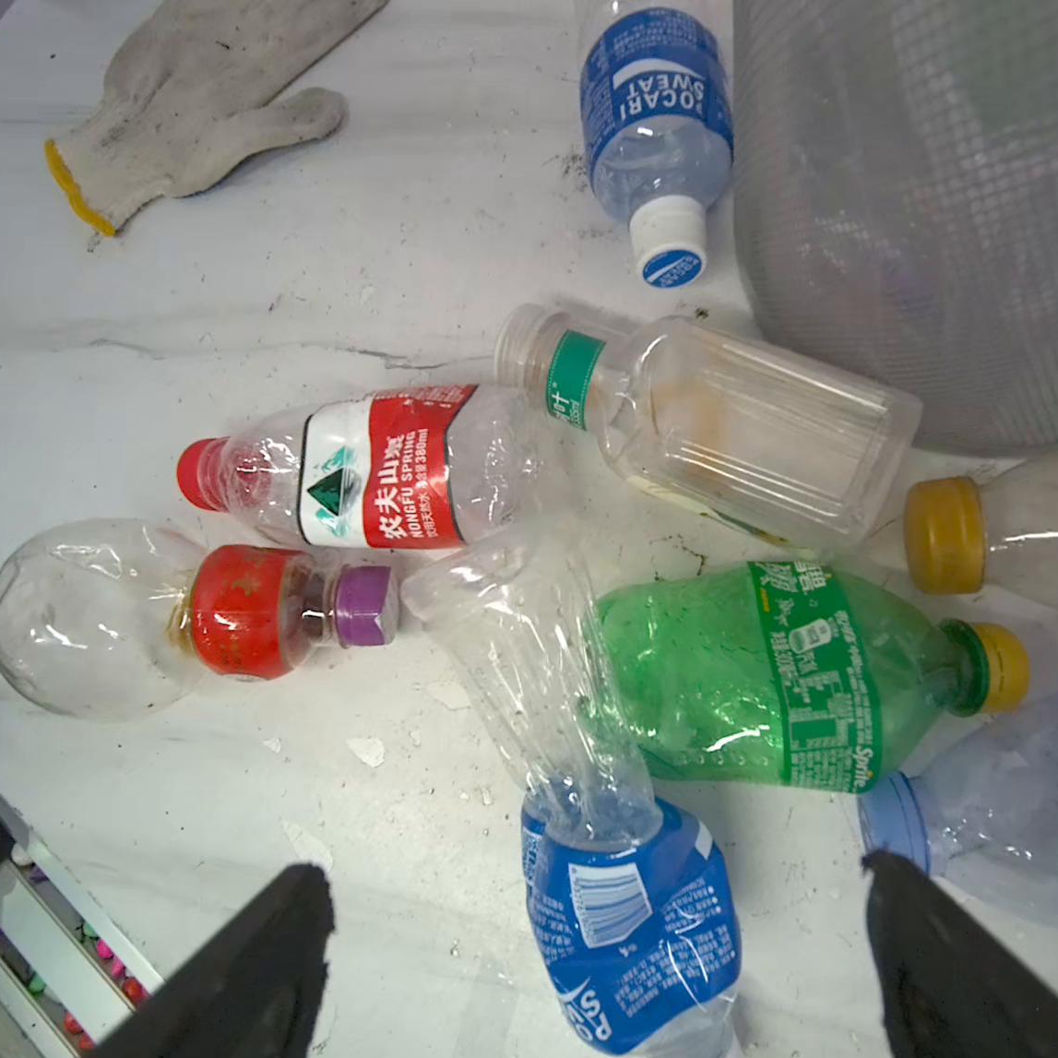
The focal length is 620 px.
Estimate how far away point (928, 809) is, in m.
0.204
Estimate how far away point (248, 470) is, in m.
0.245
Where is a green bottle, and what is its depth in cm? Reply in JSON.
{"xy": [786, 674], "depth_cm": 20.4}
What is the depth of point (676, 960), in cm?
20.5
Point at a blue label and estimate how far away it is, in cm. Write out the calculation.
Pixel: (632, 912)
Edge pixels: (537, 941), (732, 902)
Span in the image = sqrt((732 - 537)^2 + (941 - 902)^2) = 199 px
Real span ≈ 6.5 cm
Distance from the camera = focal length * real span / span in the image = 620 * 6.5 / 199 = 20.3 cm
